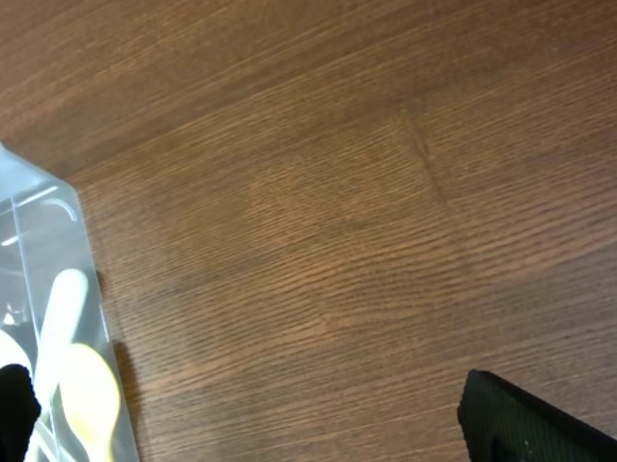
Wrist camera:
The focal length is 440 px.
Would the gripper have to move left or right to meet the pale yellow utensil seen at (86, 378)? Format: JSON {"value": "left"}
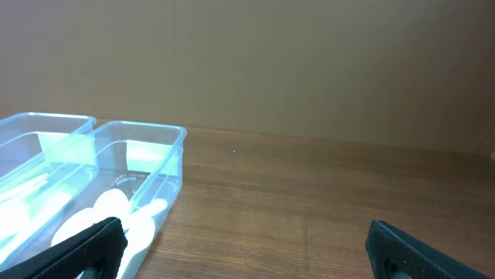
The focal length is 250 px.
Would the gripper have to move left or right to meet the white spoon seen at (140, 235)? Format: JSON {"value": "left"}
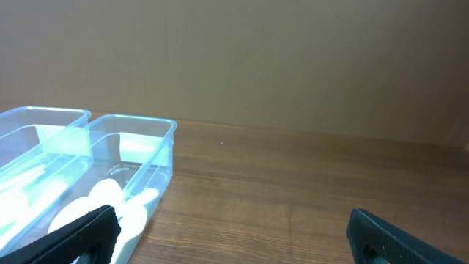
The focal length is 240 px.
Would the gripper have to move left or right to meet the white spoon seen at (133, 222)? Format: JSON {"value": "left"}
